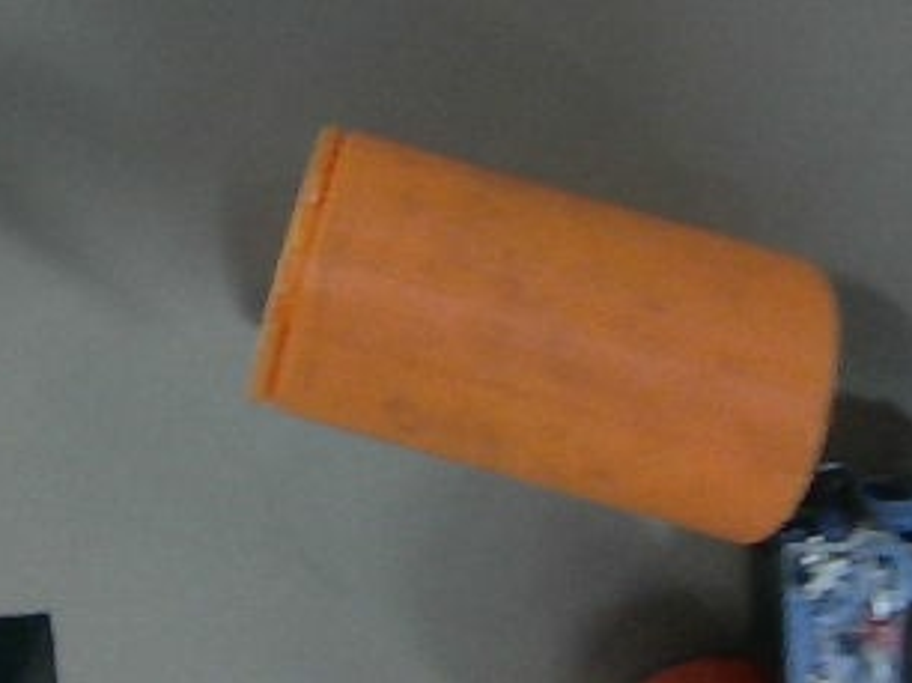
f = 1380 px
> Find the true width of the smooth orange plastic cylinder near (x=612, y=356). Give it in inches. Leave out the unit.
1.7
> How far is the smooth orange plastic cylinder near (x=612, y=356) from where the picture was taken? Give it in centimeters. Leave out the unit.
19.7
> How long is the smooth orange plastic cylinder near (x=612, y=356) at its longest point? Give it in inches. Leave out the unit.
3.2
